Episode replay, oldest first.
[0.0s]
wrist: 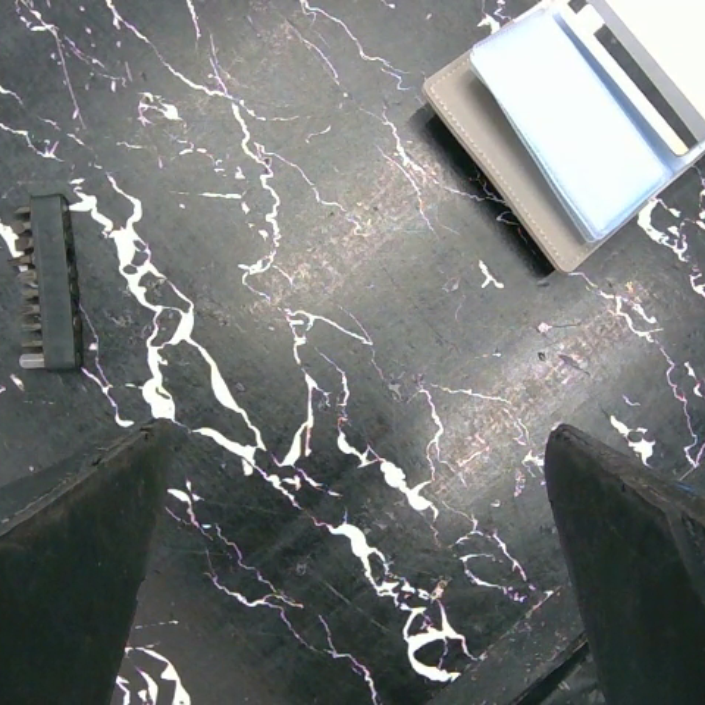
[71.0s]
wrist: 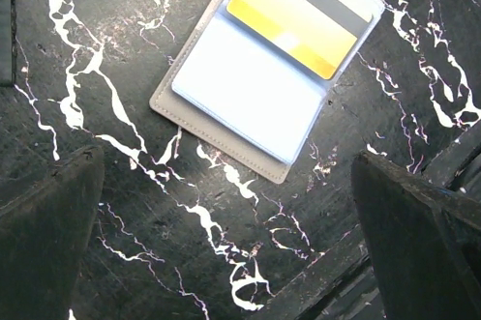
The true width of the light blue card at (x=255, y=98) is 6 cm.
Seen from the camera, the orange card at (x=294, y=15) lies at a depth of 28 cm.
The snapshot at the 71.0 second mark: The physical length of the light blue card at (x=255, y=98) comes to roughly 9 cm.
